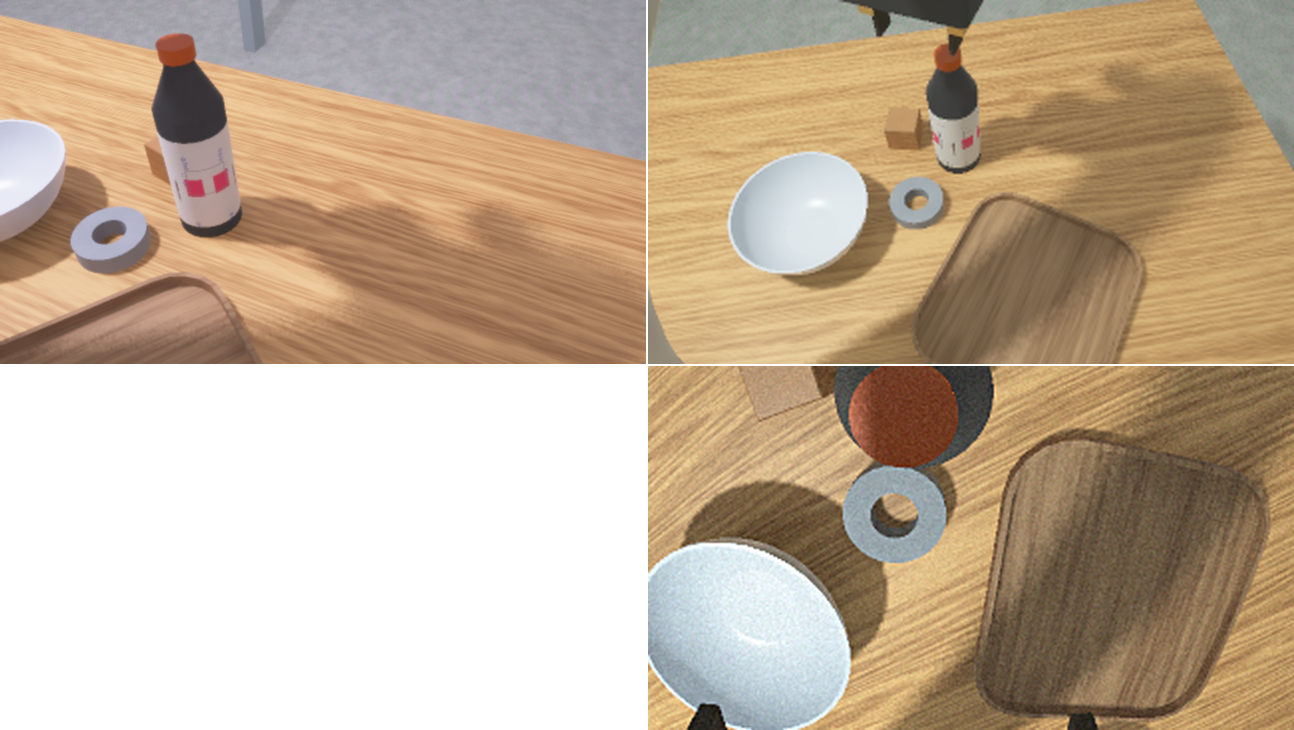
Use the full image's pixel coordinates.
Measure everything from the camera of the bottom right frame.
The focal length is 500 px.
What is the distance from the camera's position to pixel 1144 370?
1.028 ft

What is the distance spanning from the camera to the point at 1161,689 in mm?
426

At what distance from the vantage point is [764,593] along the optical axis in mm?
362

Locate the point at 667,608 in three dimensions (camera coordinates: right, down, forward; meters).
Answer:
(-0.232, 0.041, 0.328)

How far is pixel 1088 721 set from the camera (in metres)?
0.089

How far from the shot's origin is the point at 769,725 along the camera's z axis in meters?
0.352

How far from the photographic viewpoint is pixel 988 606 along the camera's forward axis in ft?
1.193

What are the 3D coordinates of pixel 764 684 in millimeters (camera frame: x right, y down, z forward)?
(-171, 112, 374)

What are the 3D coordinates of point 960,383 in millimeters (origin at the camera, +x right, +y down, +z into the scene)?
(-3, -55, 159)

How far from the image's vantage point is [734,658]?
14.74 inches

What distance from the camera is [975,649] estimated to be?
1.307ft

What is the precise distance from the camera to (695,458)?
317 mm
